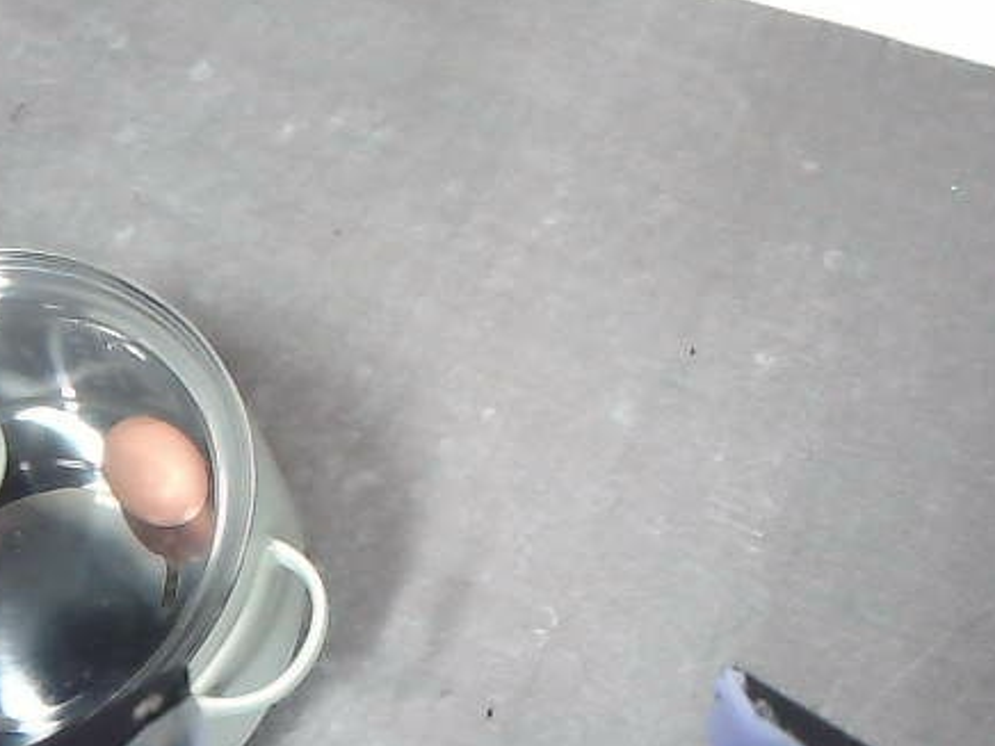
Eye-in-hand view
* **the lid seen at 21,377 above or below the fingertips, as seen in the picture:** above
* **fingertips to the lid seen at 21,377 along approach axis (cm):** 34
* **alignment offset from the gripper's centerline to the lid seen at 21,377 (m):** 0.20 to the left, 0.05 down
